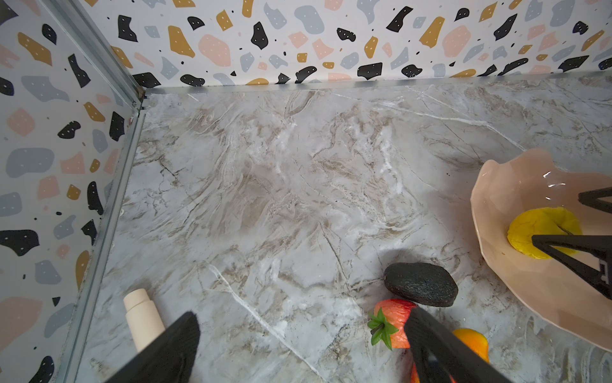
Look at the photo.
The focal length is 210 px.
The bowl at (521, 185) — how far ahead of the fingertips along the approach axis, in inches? 10.1 inches.
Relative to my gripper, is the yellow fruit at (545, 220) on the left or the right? Right.
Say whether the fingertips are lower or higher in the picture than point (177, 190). Lower.
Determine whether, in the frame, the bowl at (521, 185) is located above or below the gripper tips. Above.
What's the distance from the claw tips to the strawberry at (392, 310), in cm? 21.8 centimeters.
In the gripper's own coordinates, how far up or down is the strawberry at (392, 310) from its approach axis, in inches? Down: 5.8 inches.
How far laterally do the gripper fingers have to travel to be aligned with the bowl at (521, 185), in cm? Right: 36.4 centimeters.
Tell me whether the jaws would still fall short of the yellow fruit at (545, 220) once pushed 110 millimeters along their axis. Yes.
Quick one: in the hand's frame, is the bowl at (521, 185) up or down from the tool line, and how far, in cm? Down: 5.4 centimeters.
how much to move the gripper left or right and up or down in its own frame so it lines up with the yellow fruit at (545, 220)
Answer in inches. Right: 13.2 inches / down: 2.7 inches.
